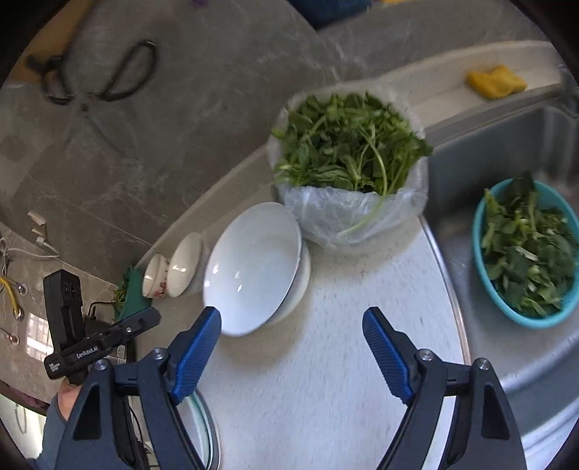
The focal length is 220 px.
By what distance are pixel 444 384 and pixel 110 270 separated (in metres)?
0.90

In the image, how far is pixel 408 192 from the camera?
0.17 meters

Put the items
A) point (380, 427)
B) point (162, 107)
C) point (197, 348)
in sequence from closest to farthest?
1. point (197, 348)
2. point (380, 427)
3. point (162, 107)

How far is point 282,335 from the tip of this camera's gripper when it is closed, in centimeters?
15.4

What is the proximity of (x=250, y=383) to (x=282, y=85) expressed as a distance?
15.60 inches

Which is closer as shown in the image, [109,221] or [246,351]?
[246,351]

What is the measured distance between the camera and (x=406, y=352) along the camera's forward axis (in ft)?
0.23

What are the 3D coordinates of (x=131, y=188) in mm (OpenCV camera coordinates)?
(-303, -116, 332)

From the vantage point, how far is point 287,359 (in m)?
0.24

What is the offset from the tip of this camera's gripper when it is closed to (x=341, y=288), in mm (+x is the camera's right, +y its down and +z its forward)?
(56, 7, 113)

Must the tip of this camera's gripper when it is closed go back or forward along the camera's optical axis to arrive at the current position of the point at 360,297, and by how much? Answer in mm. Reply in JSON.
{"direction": "forward", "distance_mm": 96}

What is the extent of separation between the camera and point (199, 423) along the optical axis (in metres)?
0.26

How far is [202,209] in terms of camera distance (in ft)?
1.32

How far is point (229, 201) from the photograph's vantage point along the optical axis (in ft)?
1.28

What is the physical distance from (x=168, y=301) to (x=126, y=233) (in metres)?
0.20

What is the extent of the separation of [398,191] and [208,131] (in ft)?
0.86

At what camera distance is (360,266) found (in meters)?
0.24

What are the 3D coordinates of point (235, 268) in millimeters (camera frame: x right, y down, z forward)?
(-80, 27, 315)

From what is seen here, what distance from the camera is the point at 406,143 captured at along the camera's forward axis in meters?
0.15

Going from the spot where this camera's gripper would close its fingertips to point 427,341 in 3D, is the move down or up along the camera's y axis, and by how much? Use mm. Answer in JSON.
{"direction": "down", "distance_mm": 49}

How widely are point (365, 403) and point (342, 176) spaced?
22.3cm

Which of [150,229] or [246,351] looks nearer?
[246,351]

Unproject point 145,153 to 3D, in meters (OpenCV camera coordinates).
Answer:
(-0.234, -0.156, 0.277)

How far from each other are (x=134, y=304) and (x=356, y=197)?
63.6cm

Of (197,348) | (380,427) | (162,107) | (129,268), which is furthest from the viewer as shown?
(129,268)

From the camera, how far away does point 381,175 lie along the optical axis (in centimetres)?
16.9

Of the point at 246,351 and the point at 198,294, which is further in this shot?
the point at 198,294
